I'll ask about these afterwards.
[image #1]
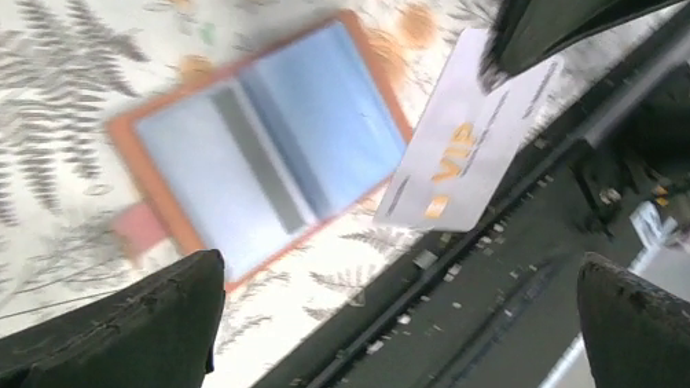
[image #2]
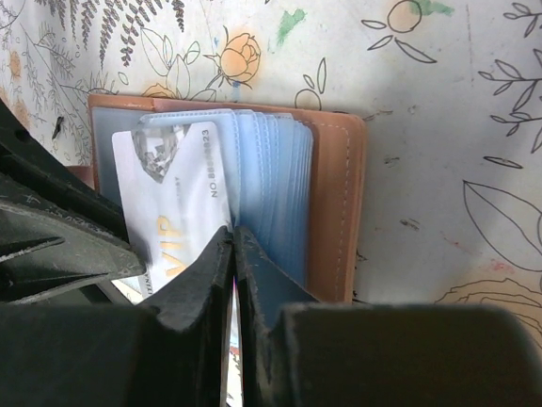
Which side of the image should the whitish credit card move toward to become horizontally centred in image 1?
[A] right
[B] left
[B] left
